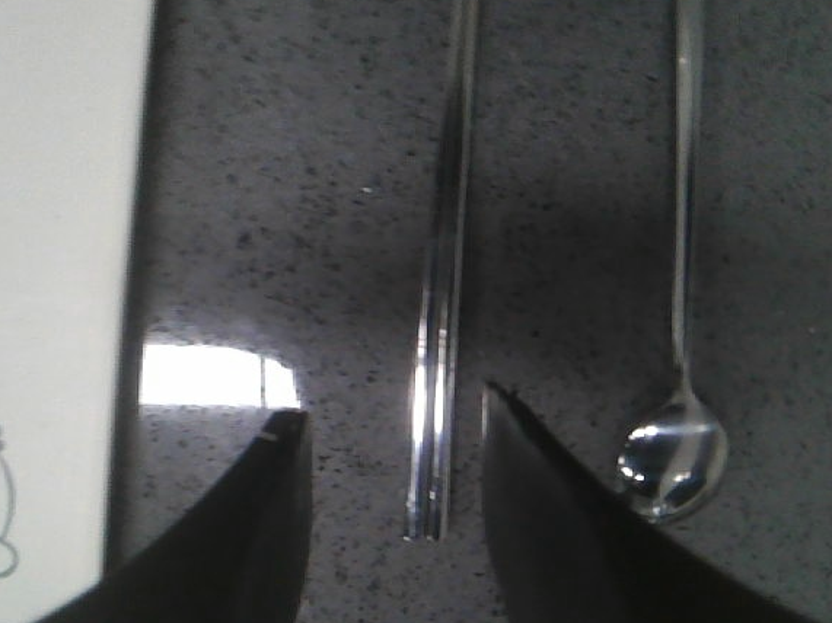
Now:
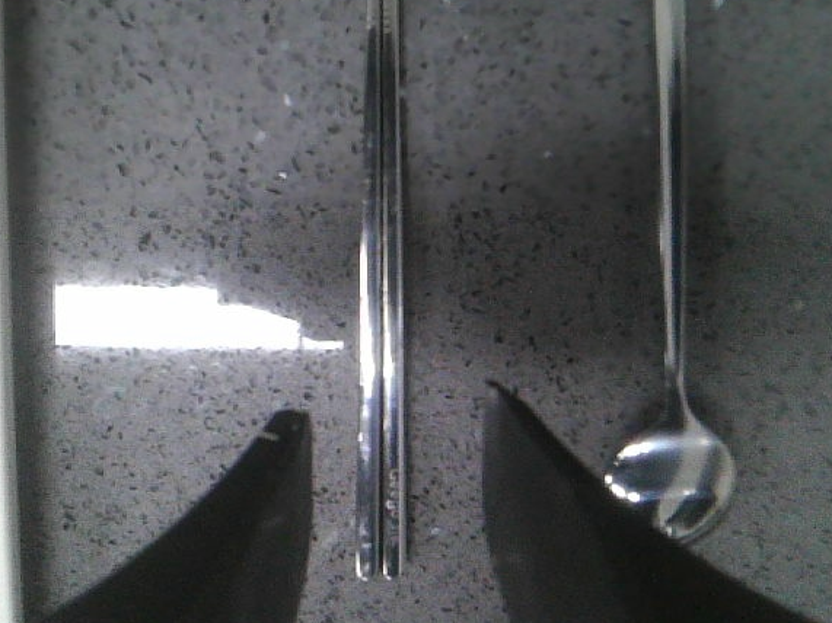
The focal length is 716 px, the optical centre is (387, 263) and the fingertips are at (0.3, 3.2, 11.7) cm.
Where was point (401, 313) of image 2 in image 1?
[456, 309]
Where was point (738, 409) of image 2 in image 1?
[729, 398]
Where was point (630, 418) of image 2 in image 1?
[640, 404]
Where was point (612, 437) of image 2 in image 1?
[625, 420]
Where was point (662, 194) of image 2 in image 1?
[675, 215]
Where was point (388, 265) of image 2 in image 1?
[447, 267]
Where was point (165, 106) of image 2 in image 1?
[273, 128]
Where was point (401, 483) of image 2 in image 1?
[446, 457]
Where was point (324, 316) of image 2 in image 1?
[390, 310]
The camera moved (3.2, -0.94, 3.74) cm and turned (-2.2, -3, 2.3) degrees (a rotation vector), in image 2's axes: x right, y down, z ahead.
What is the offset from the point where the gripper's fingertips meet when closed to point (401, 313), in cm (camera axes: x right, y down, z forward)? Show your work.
Match in image 1: (456, 309)
Lens distortion: small
Without the rotation = (456, 309) rotated by (2.2, 3, -2.3) degrees = (495, 278)
Shift in x = 495 - 401 = 94 px
Pixels from centre = 495 - 387 = 108 px
Depth = (focal length × move right - pixels from centre × move ahead) / shift = (716 × 3.2 - 108 × 3.74) / 94 = (2291.2 - 403.92) / 94 = 1887.28 / 94 = 20.1 cm
Right of the camera = (x - centre x) × depth / focal length = (401 - 387) × 20.1 / 716 = 0.4 cm
Down from the camera = (y - centre y) × depth / focal length = (313 - 263) × 20.1 / 716 = 1.4 cm
Offset = (right, down, depth) - fingertips = (0.4, 1.4, 20.1) - (0.3, 3.2, 11.7) = (0.1, -1.8, 8.4) cm
Would the fingertips close on that exact spot? no
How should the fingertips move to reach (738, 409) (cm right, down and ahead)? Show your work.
Match in image 1: (729, 398)
Lens distortion: small
Without the rotation = (729, 398) rotated by (2.2, 3, -2.3) degrees = (779, 358)
Shift in y = 358 - 409 = -51 px
Pixels from centre = 358 - 263 = 95 px
Depth = (focal length × move down - pixels from centre × move ahead) / shift = (716 × (-0.94) - 95 × 3.74) / (-51) = (-673.04 - 355.3) / (-51) = -1028.34 / (-51) = 20.2 cm
Right of the camera = (x - centre x) × depth / focal length = (738 - 387) × 20.2 / 716 = 9.9 cm
Down from the camera = (y - centre y) × depth / focal length = (409 - 263) × 20.2 / 716 = 4.1 cm
Offset = (right, down, depth) - fingertips = (9.9, 4.1, 20.2) - (0.3, 3.2, 11.7) = (9.6, 0.9, 8.5) cm
Would the fingertips close on that exact spot? no
